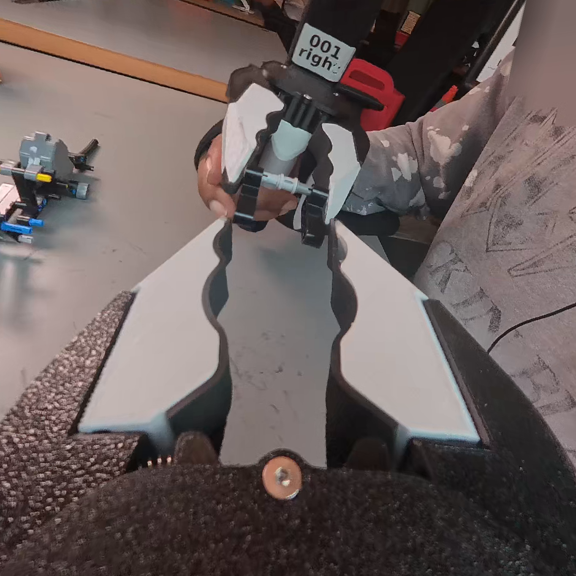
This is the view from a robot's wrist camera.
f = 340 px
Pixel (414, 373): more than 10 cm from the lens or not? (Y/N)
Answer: N
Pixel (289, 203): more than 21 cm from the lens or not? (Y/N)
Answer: Y
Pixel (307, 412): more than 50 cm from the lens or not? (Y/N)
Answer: N
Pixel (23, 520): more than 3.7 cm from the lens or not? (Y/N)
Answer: Y
